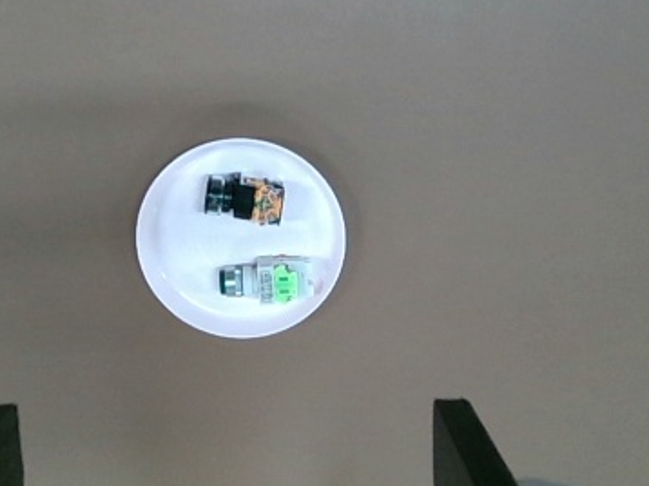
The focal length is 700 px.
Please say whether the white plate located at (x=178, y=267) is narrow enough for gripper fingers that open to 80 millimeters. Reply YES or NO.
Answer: NO
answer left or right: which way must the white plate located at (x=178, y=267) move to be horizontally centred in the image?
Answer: right
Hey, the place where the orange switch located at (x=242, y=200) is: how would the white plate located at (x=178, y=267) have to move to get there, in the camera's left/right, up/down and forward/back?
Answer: 59 millimeters to the right, 63 millimeters up, 31 millimeters back
